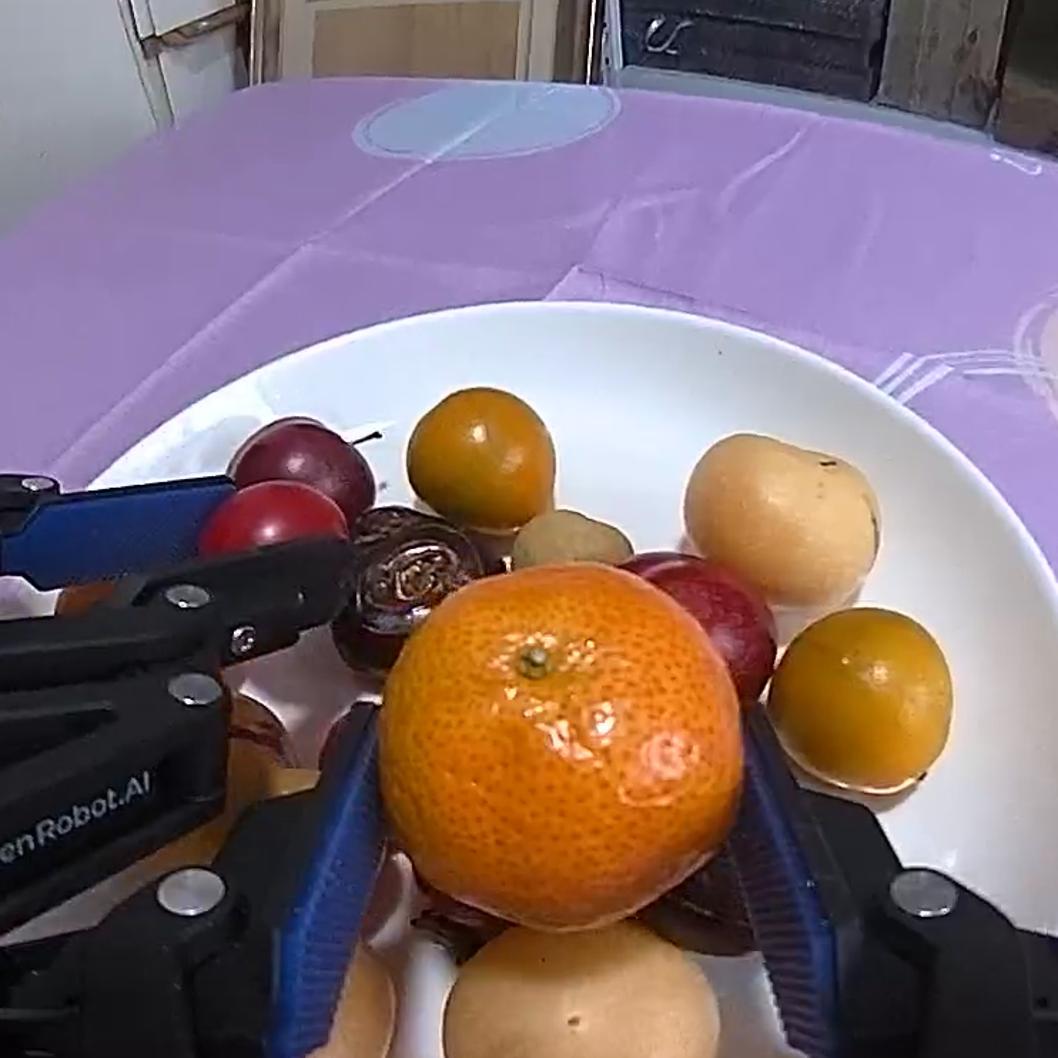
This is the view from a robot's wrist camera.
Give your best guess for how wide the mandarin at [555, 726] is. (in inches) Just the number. 1.7
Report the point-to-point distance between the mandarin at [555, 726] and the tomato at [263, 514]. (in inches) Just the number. 4.0
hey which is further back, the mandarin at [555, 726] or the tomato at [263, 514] tomato
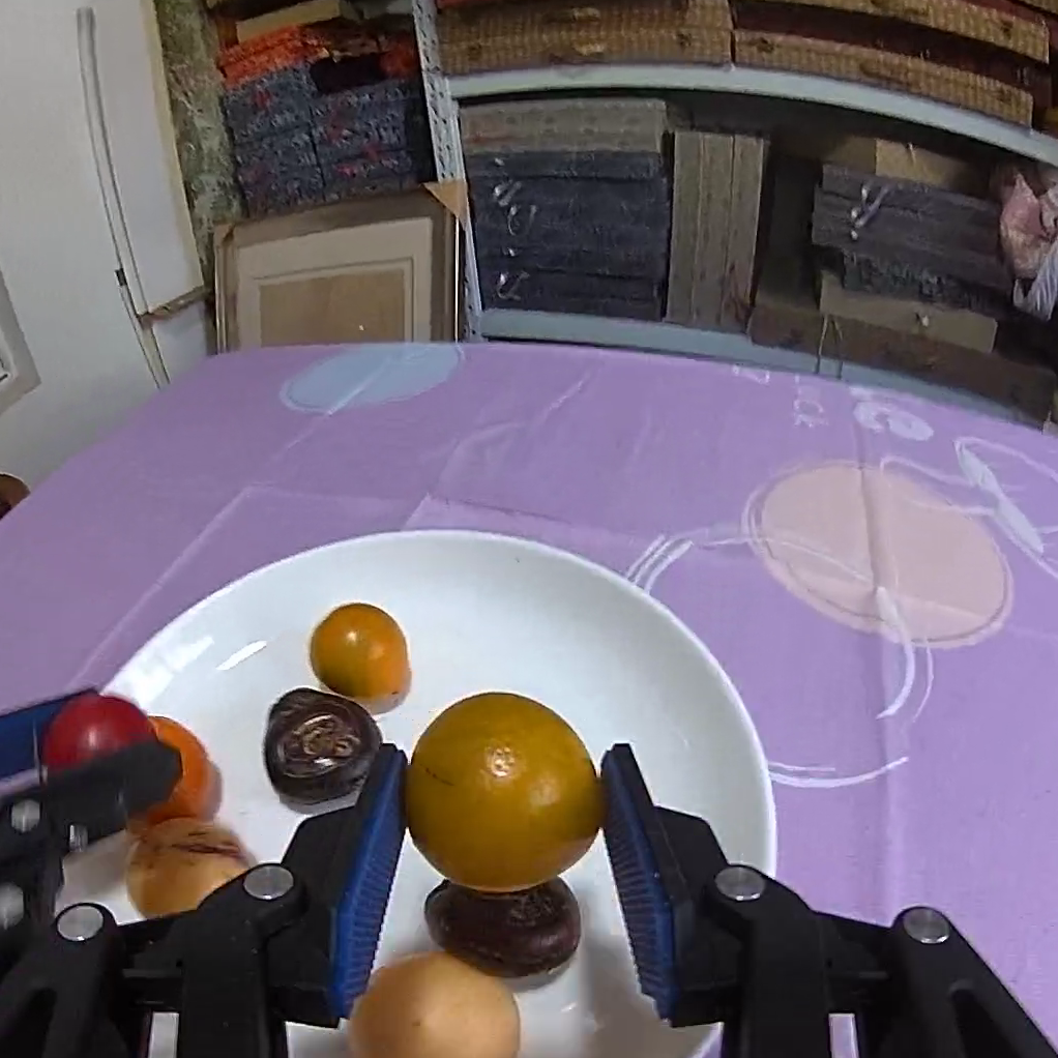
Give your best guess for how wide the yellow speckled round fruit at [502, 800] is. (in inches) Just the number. 1.4
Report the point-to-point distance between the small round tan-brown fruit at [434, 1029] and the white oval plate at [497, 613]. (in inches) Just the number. 6.7
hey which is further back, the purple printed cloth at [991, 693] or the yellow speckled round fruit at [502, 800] purple printed cloth
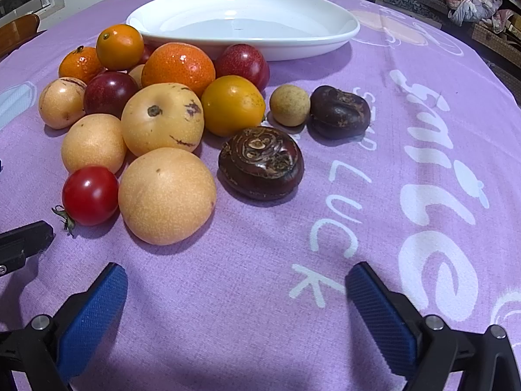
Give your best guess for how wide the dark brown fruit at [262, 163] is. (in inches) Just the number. 1.5
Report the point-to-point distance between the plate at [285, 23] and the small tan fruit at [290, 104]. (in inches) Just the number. 7.8
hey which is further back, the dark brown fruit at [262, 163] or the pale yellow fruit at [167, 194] dark brown fruit
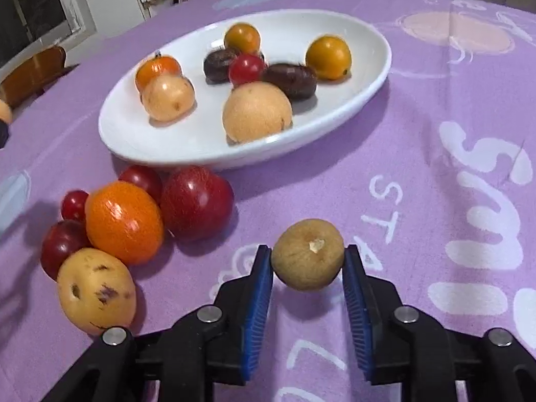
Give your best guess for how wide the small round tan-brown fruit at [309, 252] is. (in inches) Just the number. 1.1
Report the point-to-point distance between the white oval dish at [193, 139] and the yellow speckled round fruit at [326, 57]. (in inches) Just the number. 4.8
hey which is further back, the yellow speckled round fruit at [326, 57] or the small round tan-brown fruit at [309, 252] yellow speckled round fruit
